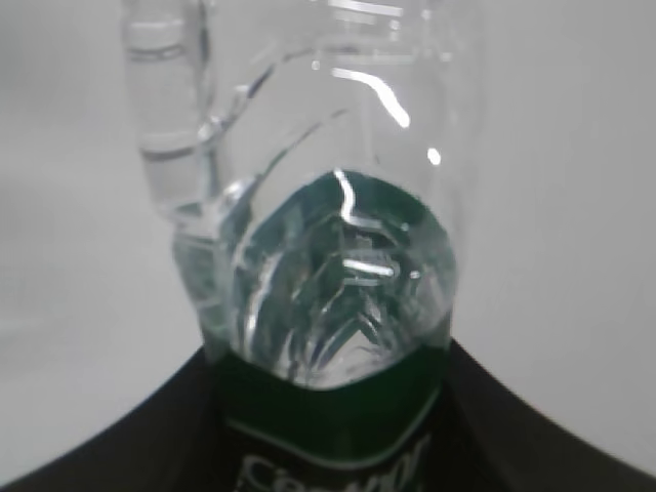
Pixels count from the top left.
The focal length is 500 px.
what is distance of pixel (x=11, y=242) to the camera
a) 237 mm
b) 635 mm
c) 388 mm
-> a
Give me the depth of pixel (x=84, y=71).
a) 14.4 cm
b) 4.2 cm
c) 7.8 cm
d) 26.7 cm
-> d
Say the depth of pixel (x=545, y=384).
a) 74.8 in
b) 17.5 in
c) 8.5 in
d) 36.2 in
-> b
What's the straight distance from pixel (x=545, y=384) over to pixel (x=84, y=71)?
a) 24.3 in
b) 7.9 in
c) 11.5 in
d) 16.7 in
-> d
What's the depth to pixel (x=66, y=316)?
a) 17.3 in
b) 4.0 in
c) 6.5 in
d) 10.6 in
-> d
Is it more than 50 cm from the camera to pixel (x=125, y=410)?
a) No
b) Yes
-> a
